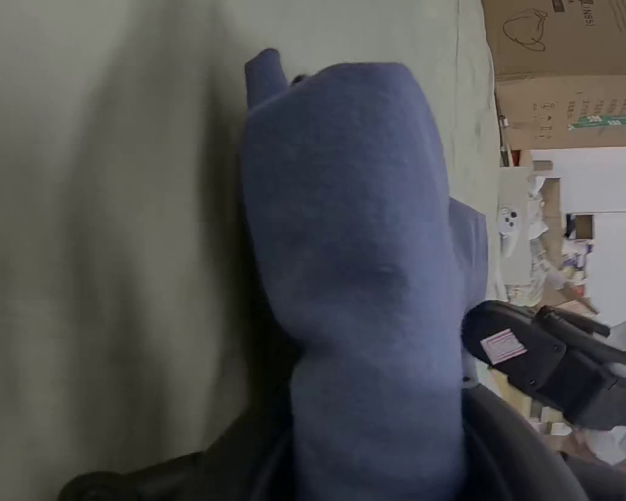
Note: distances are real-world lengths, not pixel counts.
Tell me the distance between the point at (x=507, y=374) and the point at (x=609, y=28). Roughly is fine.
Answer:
About 0.91 meters
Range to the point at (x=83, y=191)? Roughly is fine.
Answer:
About 0.06 meters
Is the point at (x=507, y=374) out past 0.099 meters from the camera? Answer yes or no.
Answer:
Yes
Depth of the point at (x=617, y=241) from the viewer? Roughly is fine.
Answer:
About 2.11 meters
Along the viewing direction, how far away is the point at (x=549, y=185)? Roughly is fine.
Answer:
About 1.50 meters
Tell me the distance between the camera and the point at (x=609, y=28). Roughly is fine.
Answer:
About 0.49 meters
